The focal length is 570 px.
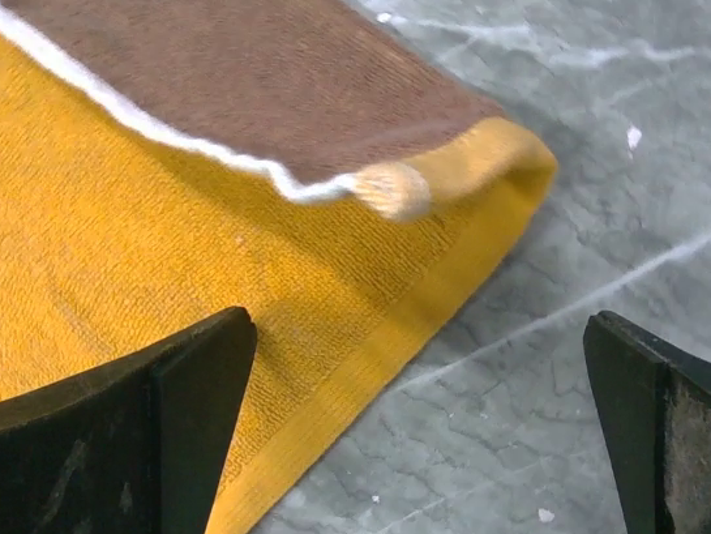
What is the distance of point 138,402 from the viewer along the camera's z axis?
10.0 cm

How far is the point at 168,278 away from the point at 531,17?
0.128m

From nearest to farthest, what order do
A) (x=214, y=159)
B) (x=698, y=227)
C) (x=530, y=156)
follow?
(x=530, y=156) < (x=698, y=227) < (x=214, y=159)

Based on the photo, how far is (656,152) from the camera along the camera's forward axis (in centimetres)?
14.4

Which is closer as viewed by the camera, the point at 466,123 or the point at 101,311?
the point at 466,123

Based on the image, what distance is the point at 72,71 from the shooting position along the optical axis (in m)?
0.172

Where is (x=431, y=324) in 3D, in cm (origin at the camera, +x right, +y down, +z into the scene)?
(2.1, 1.6, 15.7)

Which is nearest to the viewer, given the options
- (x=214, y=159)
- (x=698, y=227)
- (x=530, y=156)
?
(x=530, y=156)

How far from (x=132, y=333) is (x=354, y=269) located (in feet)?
0.224

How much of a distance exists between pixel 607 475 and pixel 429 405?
53 mm

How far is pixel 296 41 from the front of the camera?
161mm

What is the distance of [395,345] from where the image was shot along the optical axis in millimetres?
159

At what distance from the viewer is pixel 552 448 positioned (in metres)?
0.152

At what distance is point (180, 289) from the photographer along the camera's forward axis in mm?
173

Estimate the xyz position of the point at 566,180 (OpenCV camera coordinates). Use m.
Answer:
(0.059, -0.024, 0.150)

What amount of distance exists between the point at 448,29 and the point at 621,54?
49 mm

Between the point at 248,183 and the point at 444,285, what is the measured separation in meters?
0.064

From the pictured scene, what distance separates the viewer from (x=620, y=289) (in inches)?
5.78

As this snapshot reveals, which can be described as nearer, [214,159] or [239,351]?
[239,351]

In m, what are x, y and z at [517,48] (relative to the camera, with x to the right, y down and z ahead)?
(0.045, -0.061, 0.153)

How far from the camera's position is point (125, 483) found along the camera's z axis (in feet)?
0.317

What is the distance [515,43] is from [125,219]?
4.91 inches

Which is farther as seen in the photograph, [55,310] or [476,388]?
[55,310]
